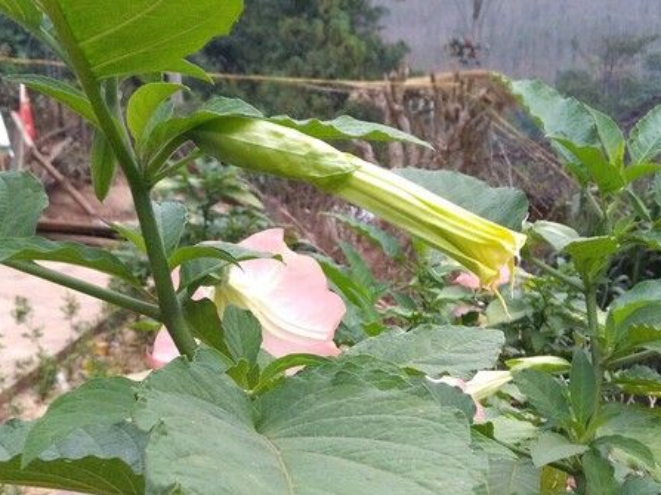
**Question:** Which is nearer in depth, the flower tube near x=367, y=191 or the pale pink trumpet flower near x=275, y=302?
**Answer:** flower tube

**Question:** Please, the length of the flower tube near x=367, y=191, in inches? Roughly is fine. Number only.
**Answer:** 8

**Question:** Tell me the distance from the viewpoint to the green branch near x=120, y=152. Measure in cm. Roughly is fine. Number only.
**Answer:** 89

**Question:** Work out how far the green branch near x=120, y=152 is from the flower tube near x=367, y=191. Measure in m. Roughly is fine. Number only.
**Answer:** 0.16

